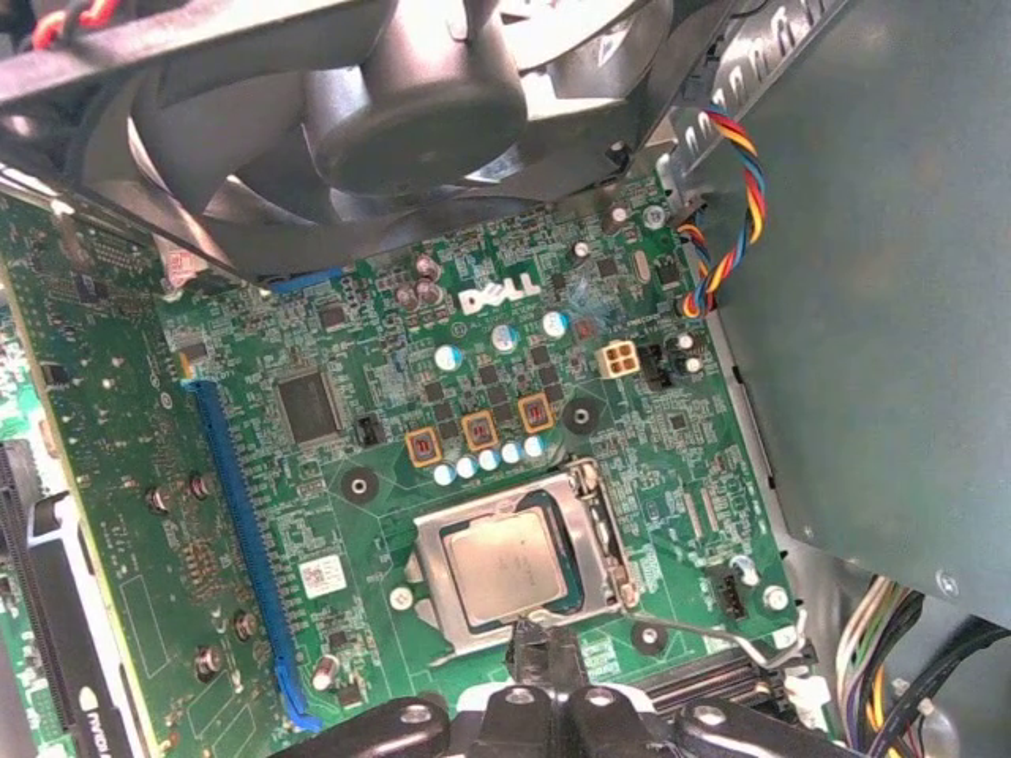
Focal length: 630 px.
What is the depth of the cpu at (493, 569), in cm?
19.6
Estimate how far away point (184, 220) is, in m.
0.11
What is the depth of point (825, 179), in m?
0.14
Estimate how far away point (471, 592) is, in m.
0.20
